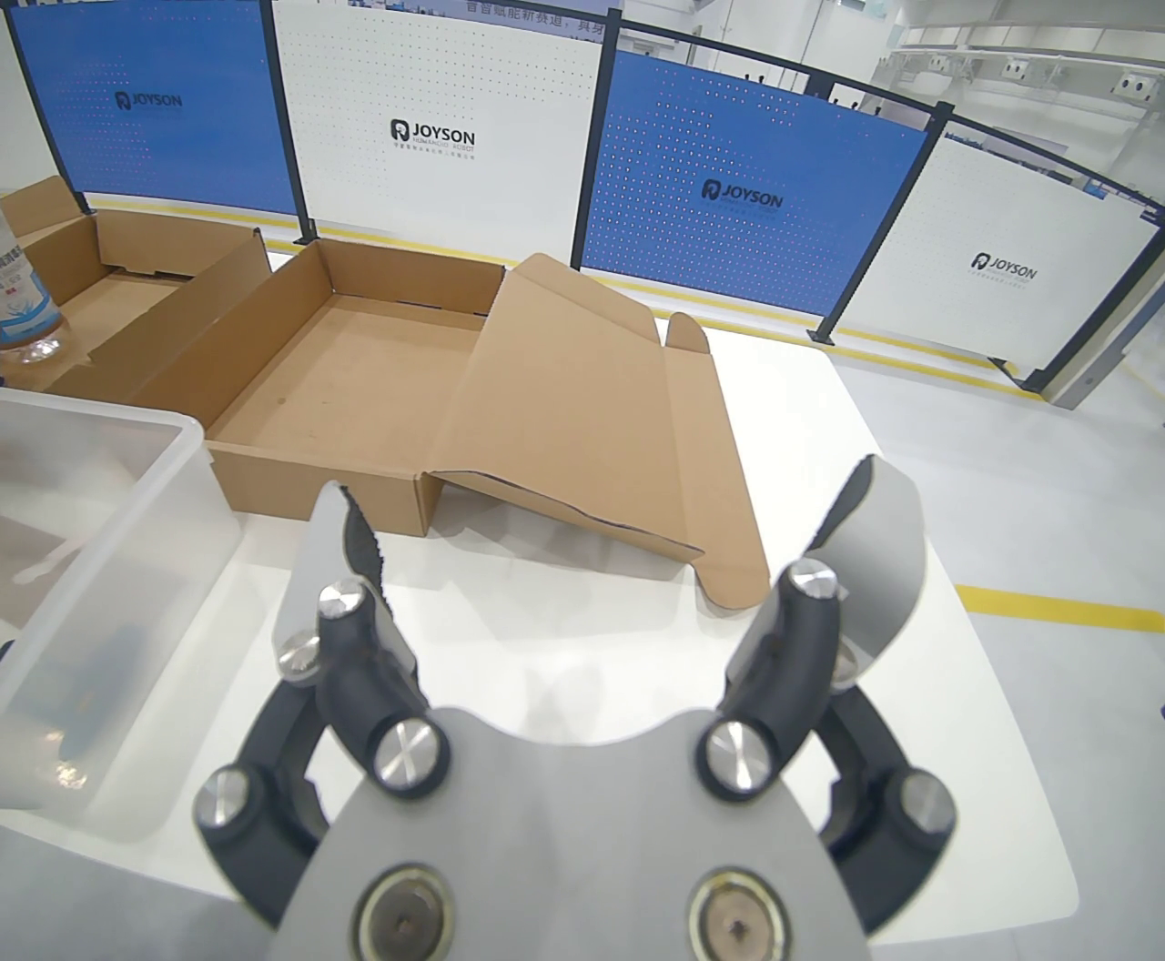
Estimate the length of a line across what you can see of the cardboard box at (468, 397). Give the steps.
Actual size ≈ 48.0 cm
Endpoints: (192, 342), (735, 451)
Size in pixels = √((735 - 192)² + (451 - 342)²) = 554 px
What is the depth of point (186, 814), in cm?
19.2
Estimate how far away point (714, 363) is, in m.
0.532
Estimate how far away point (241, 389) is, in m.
0.381
